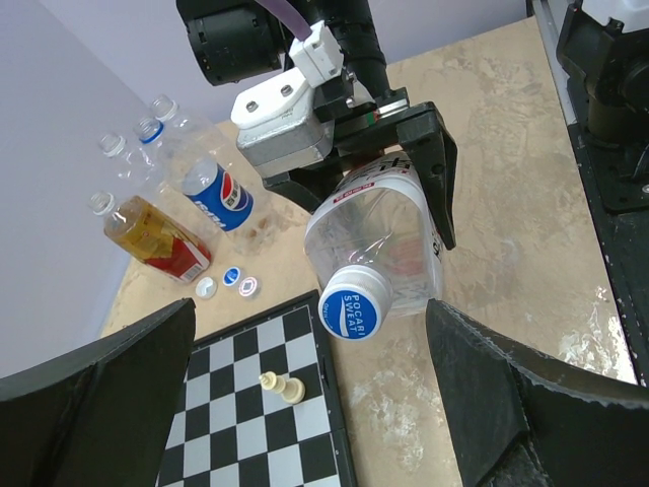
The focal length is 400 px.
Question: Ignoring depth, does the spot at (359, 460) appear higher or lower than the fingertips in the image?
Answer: Lower

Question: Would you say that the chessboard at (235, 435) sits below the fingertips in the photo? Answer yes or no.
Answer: Yes

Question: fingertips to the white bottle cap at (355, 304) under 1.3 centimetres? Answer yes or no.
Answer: No

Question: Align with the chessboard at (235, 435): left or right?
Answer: Left

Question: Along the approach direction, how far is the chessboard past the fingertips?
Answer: 4.8 centimetres

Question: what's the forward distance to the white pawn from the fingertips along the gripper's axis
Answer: 7.6 centimetres

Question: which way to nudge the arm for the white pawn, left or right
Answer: Left

